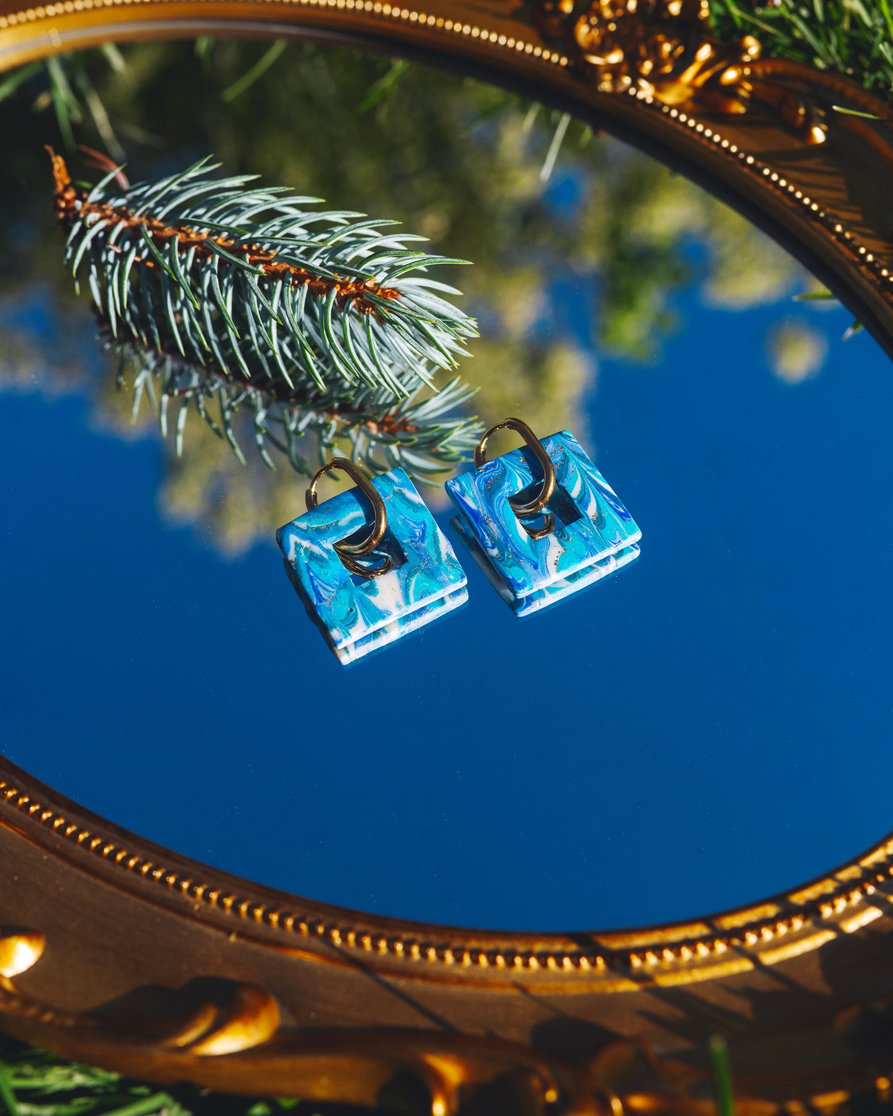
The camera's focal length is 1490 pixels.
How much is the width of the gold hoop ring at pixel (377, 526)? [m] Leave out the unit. 0.011
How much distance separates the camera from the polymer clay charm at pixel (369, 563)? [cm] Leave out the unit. 21.5
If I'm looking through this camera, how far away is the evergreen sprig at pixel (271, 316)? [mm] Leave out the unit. 227
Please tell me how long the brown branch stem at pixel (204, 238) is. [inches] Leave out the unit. 2.2
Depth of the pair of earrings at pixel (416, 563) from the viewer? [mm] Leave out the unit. 214
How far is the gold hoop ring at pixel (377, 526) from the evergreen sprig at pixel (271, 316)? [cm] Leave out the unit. 3.8
